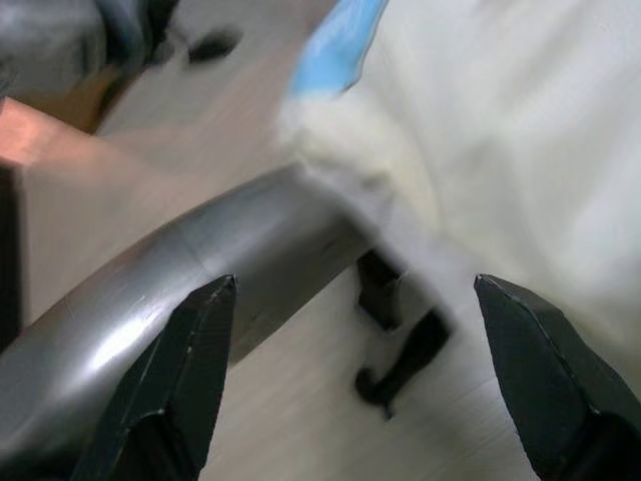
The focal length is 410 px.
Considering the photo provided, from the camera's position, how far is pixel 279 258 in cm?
22.0

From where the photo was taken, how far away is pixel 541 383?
81 millimetres

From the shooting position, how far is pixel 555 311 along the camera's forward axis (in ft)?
0.27

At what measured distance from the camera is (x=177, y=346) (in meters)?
0.08

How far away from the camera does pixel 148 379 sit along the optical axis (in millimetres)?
72

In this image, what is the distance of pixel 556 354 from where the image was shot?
75 millimetres

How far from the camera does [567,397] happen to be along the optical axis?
72 millimetres

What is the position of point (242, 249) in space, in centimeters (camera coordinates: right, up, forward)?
(-4.0, -0.7, 21.3)

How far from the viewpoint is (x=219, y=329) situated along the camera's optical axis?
0.09 meters

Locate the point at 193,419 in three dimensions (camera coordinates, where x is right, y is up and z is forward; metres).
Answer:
(-0.023, -0.035, 0.076)

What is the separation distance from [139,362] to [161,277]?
13.0 centimetres

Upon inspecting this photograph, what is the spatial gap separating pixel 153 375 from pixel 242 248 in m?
0.14

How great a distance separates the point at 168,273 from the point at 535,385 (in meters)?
0.17

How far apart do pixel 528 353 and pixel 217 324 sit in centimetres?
6.8

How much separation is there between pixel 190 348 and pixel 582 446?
0.07 meters

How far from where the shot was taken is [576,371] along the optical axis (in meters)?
0.07

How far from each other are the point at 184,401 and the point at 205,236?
147mm

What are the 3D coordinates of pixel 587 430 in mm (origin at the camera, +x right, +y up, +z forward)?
(45, -33, 69)
